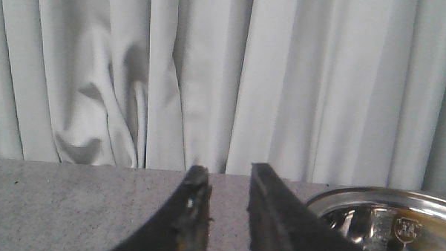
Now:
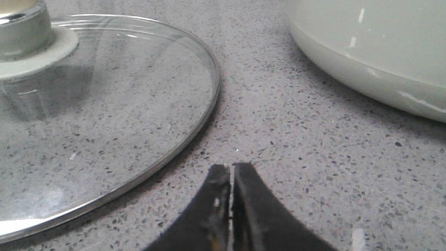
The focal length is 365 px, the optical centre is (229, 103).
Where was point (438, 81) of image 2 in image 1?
out of view
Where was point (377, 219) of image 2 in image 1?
out of view
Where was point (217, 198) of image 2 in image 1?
on the gripper
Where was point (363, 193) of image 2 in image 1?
out of view
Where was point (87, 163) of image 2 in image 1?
out of view
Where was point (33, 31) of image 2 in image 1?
out of view
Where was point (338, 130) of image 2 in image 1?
out of view
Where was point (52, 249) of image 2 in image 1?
out of view
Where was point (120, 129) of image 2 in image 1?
out of view
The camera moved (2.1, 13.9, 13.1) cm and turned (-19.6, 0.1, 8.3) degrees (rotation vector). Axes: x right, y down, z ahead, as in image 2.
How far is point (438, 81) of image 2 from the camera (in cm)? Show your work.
Match in image 1: out of view, so can't triangulate
Depth: about 17.2 cm
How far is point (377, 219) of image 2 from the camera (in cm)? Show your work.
Match in image 1: out of view, so can't triangulate
Depth: about 15.9 cm
